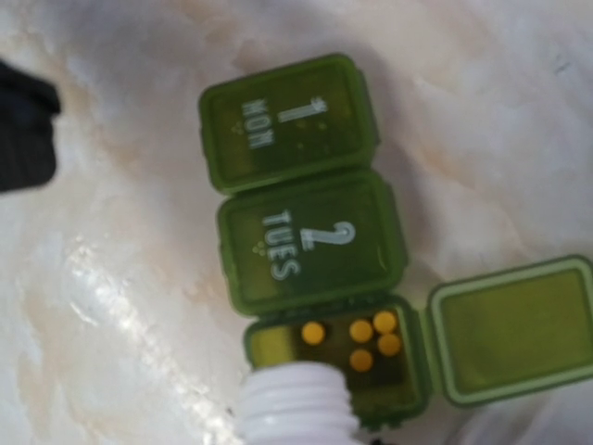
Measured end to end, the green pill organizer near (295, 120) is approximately 4.1 centimeters.
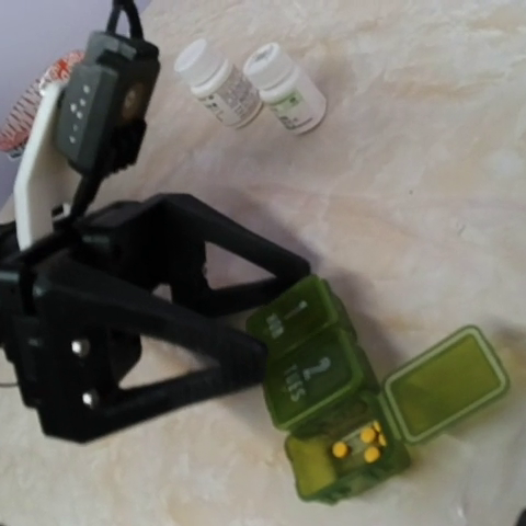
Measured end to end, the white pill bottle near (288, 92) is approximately 5.5 centimeters.
